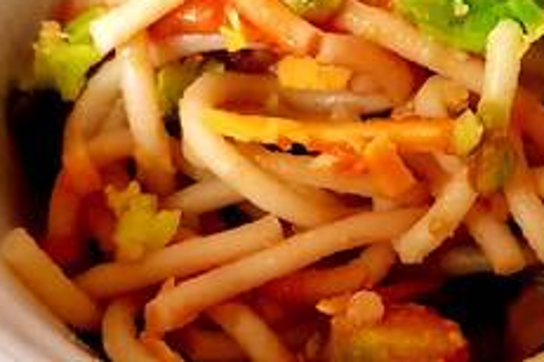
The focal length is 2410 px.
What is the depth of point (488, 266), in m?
0.291
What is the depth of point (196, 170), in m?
0.296
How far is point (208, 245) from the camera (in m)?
0.289
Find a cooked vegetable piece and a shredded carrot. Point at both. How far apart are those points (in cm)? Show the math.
Cooked vegetable piece: at (394, 358), depth ≈ 27.5 cm
Shredded carrot: at (335, 132), depth ≈ 28.7 cm
Offset in the image plane ≈ 2.7 cm
Depth offset = 28.7 − 27.5 = 1.2 cm
Total distance = √(offset in the image plane² + depth offset²) = √(2.7² + 1.2²) = 3.0 cm
